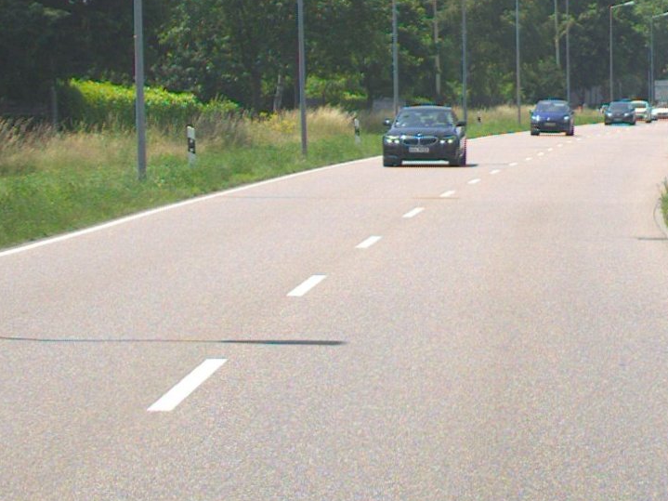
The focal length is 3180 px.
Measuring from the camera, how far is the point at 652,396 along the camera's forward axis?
16696 mm

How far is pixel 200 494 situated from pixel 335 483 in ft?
1.94

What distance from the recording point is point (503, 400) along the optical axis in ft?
53.7

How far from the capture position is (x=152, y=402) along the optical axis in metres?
16.2

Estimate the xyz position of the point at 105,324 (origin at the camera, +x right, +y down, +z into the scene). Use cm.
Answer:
(-151, 49, 2125)

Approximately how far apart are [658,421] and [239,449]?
7.76 feet

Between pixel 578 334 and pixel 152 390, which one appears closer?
pixel 152 390

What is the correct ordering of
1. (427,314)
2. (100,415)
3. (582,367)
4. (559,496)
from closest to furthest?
(559,496), (100,415), (582,367), (427,314)

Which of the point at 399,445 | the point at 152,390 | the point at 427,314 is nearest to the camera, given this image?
the point at 399,445

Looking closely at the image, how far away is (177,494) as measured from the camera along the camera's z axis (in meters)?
12.5

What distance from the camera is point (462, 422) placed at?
50.2ft

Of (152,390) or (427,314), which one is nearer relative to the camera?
(152,390)

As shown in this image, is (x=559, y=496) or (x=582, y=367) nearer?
(x=559, y=496)

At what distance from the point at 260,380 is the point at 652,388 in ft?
7.04

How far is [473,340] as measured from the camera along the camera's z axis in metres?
20.4

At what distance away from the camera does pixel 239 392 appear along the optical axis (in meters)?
16.7

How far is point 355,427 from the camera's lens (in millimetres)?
15047

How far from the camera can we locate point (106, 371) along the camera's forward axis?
1800 cm

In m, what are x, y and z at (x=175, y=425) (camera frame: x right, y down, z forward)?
(-0.75, 0.81, 15.09)

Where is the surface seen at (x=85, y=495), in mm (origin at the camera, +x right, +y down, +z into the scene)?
(-957, 941, 12434)

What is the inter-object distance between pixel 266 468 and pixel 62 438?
1518mm

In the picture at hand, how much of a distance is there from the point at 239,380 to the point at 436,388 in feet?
3.77

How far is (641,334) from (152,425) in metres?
6.36
